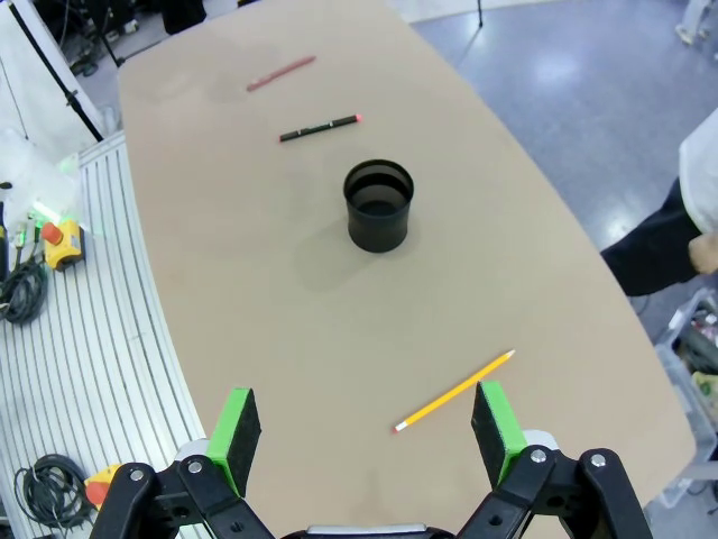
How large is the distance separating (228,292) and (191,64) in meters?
0.518

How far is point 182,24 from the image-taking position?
1.474 meters

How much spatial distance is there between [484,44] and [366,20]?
169.8 centimetres

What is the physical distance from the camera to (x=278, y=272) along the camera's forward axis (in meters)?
0.541

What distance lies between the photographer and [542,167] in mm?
1691

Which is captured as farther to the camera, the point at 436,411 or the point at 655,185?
the point at 655,185

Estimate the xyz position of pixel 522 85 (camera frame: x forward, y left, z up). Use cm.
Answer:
(188.9, -86.7, 104.5)

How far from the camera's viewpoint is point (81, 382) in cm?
62.2

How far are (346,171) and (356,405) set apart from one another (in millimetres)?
335

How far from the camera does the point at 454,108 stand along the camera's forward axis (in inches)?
25.01

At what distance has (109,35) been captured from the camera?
217.1 centimetres

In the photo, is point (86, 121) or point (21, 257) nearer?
point (21, 257)

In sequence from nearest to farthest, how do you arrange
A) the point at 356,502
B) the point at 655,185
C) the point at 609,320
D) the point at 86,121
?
the point at 356,502, the point at 609,320, the point at 86,121, the point at 655,185

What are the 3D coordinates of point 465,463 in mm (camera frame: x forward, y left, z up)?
(448, -126, -219)

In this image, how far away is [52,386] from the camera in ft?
2.028

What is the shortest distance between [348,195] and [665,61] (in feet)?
10.198

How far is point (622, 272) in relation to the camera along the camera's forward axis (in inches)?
38.95

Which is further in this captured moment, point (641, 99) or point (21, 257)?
point (641, 99)

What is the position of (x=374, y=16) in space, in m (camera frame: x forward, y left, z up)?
(0.738, -0.030, 0.562)

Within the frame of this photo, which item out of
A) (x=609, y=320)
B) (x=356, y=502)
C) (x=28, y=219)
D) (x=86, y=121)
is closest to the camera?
(x=356, y=502)

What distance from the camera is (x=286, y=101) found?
651 mm

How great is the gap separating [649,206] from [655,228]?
3.531ft

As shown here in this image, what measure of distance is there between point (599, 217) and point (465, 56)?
115.1 cm
